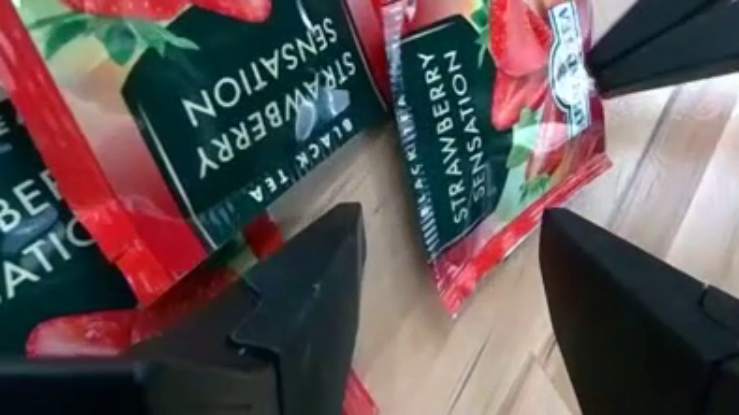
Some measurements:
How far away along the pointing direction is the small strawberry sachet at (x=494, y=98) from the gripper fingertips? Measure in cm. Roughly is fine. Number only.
2
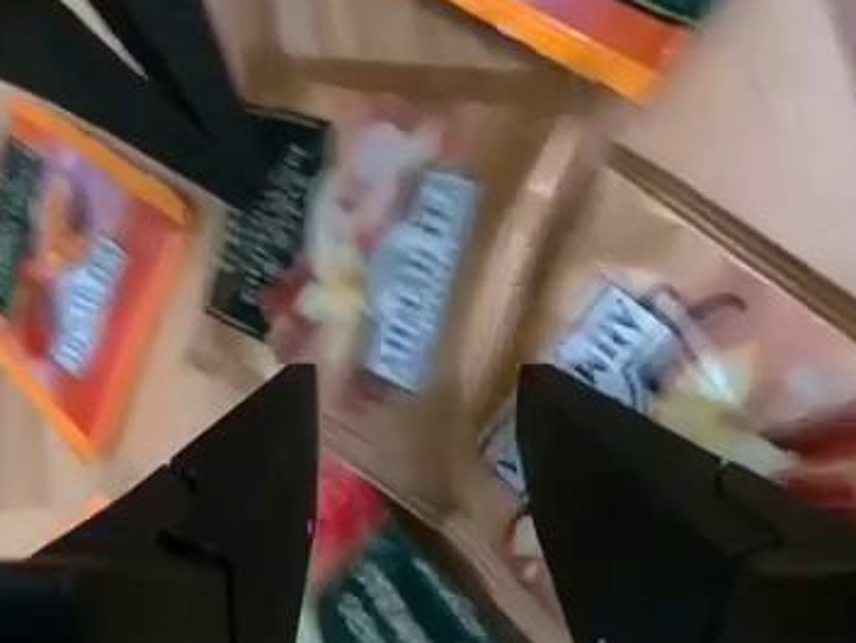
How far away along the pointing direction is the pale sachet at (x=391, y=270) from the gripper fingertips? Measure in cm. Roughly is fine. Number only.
3
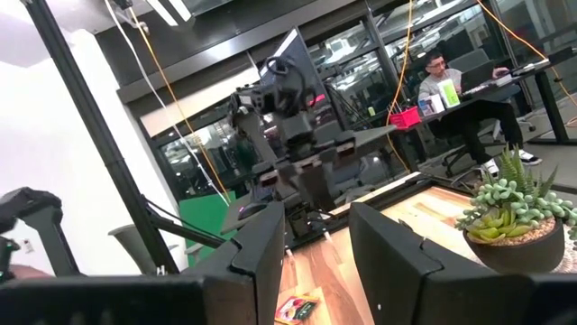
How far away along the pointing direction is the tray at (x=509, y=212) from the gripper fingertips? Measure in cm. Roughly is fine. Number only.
20
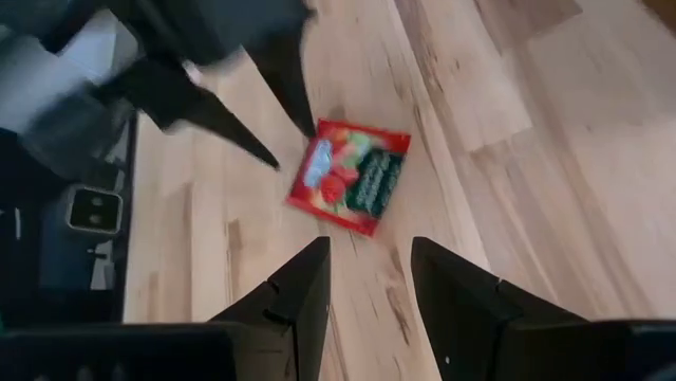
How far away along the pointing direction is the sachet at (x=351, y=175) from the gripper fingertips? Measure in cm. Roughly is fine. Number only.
11
